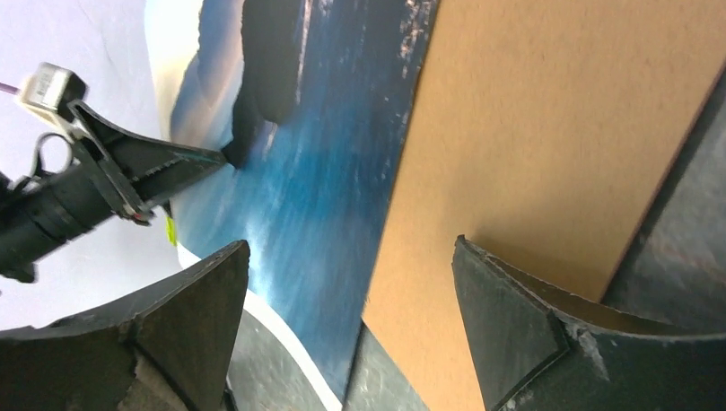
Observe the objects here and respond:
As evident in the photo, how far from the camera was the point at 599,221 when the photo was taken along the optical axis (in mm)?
114

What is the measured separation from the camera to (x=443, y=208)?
0.167m

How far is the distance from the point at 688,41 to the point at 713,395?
0.087 meters

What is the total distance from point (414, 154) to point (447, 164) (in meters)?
0.022

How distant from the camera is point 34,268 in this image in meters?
0.337

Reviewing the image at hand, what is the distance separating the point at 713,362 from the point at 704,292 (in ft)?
0.208

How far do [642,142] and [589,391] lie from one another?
0.072m

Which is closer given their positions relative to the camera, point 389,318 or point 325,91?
point 389,318

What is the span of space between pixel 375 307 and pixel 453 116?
0.112m

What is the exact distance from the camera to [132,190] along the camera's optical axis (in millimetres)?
306

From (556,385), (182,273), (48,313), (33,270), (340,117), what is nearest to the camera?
(556,385)

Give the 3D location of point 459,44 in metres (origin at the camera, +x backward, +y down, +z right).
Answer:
(-0.157, -0.065, 0.039)

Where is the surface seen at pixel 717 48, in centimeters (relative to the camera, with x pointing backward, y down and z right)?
(-9.1, -3.6, 8.2)

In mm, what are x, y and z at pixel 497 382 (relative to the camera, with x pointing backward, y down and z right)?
(-104, 47, 36)

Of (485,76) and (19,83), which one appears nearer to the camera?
(485,76)

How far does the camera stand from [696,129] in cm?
9.4

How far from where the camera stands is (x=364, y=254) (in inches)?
8.74

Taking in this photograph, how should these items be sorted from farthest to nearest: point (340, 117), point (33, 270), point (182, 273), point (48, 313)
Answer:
point (48, 313)
point (33, 270)
point (340, 117)
point (182, 273)

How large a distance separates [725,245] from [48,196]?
0.415m

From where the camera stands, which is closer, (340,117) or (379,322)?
(379,322)

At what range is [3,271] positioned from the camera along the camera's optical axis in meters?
0.315

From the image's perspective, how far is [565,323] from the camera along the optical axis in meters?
0.071

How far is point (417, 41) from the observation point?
17.7cm
